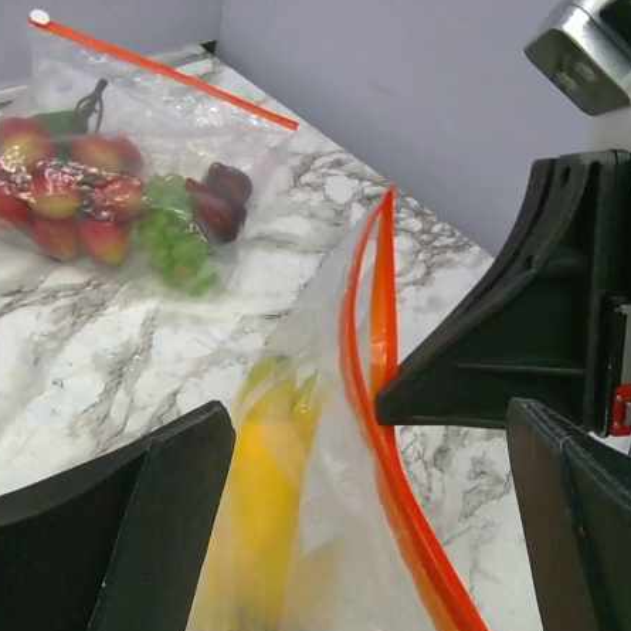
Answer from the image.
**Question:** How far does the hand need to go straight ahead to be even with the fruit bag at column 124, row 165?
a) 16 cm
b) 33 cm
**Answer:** b)

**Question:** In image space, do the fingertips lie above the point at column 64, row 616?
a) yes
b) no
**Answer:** a)

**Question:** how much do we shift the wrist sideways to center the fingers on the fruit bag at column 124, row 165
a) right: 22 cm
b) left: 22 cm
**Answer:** b)

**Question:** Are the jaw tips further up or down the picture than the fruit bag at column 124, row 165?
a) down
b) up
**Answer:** a)

